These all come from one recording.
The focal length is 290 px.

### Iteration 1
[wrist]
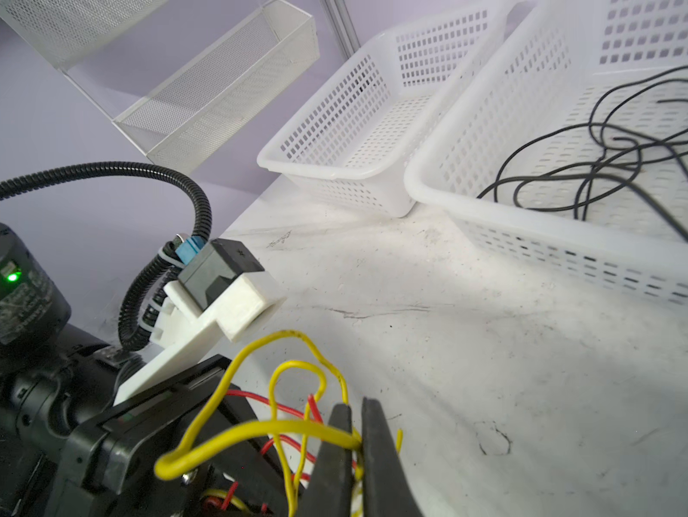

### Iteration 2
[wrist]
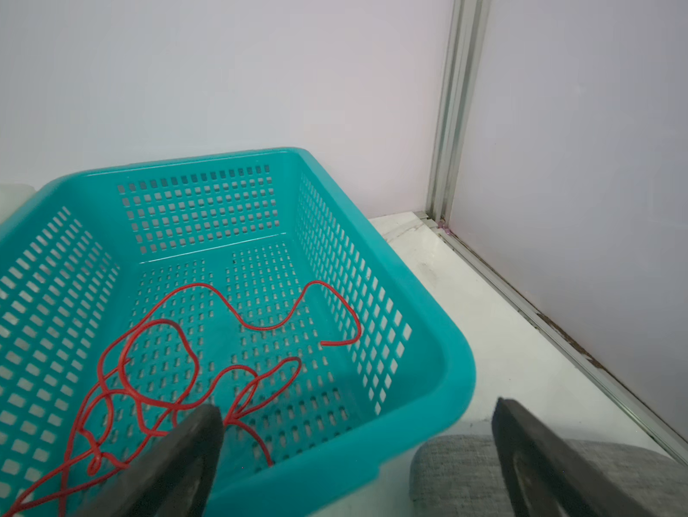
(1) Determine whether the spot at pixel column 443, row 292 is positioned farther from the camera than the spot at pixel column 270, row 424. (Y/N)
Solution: Y
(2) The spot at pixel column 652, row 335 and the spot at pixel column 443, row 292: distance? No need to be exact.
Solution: approximately 18 cm
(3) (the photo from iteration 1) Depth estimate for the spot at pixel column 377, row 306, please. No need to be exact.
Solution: approximately 31 cm
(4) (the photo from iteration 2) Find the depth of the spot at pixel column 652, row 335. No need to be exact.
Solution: approximately 25 cm
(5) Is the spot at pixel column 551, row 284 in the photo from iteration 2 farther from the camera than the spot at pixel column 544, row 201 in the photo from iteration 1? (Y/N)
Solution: Y
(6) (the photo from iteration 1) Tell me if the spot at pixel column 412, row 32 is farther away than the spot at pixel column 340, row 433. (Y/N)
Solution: Y
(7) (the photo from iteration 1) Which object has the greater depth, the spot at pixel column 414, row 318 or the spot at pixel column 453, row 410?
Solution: the spot at pixel column 414, row 318
